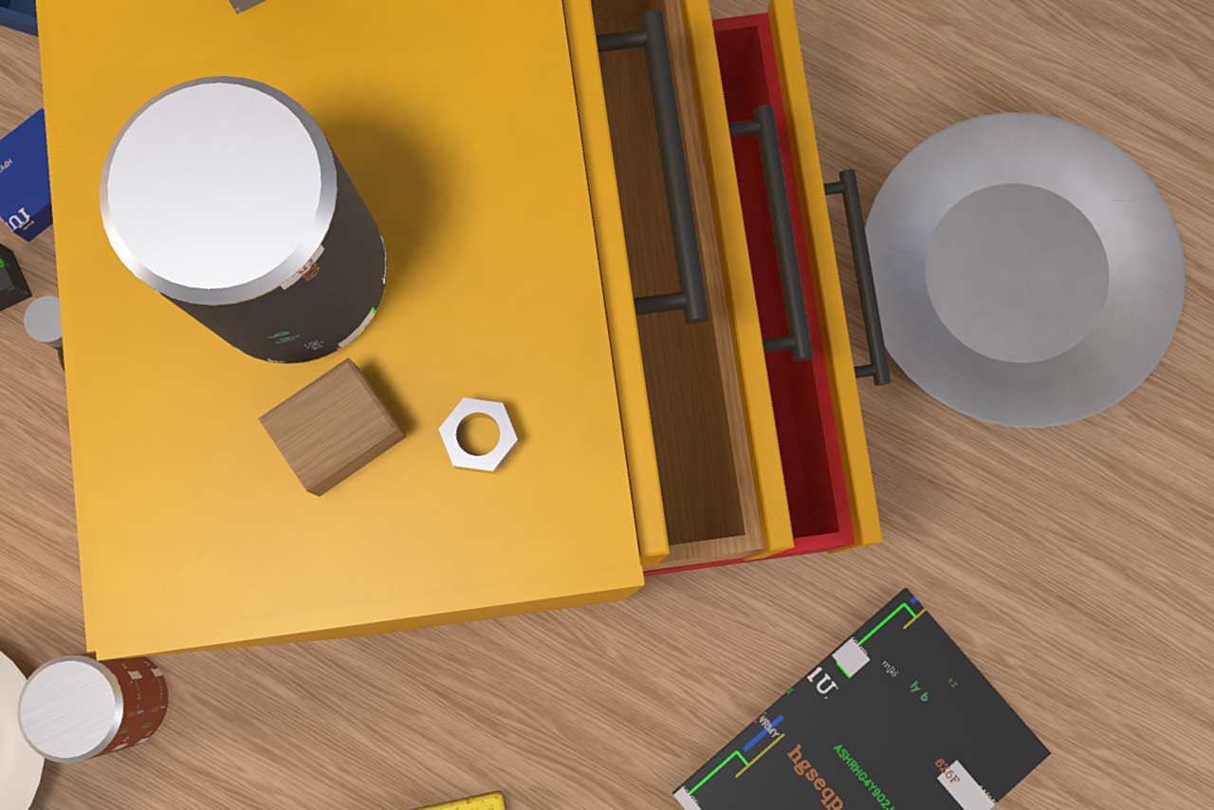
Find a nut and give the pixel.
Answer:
[471,413]

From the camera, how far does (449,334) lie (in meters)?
0.530

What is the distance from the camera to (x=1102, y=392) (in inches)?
42.78

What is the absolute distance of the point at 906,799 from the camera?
1047mm

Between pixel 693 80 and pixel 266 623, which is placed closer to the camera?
pixel 266 623

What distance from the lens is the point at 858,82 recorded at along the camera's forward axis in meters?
1.143

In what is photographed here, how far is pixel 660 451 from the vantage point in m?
0.803

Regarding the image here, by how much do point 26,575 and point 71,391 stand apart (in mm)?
624

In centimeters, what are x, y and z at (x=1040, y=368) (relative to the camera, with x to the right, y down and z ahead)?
(34.8, -2.9, 110.1)

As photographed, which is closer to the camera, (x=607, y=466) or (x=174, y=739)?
(x=607, y=466)

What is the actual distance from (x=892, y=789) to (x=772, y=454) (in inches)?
18.92

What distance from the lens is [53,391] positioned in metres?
1.103

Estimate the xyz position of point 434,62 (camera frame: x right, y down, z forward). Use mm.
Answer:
(-69, -136, 547)

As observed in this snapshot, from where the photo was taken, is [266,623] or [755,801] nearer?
[266,623]

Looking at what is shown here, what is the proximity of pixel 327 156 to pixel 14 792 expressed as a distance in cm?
80.0

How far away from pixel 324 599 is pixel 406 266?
0.131 metres

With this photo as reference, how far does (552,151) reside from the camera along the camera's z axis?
541 mm

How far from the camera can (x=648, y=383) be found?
0.809m
